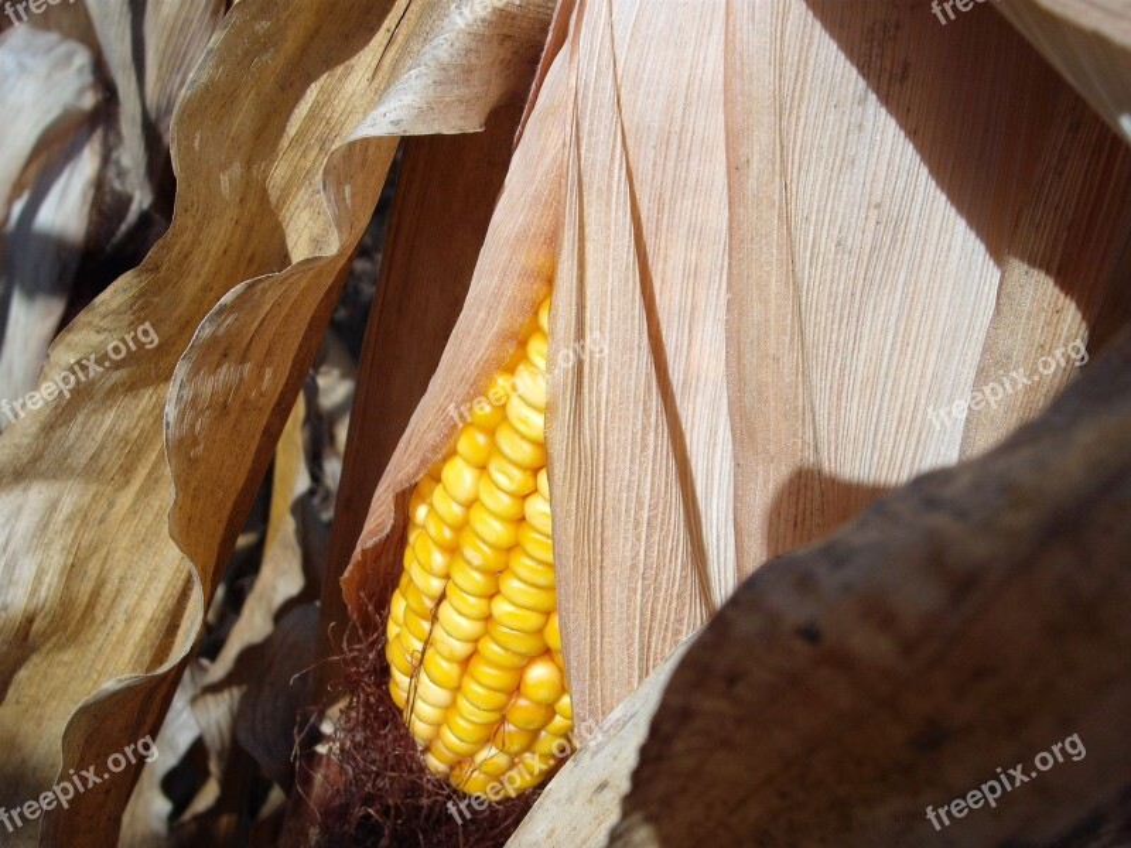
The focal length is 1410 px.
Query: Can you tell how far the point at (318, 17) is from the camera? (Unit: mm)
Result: Somewhere near 296 mm.
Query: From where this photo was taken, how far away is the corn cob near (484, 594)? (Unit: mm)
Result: Roughly 293 mm.
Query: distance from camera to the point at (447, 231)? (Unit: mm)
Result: About 324 mm.
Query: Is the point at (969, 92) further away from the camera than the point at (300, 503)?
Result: No.
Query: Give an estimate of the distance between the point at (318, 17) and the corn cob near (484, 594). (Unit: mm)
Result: Estimated: 125 mm.
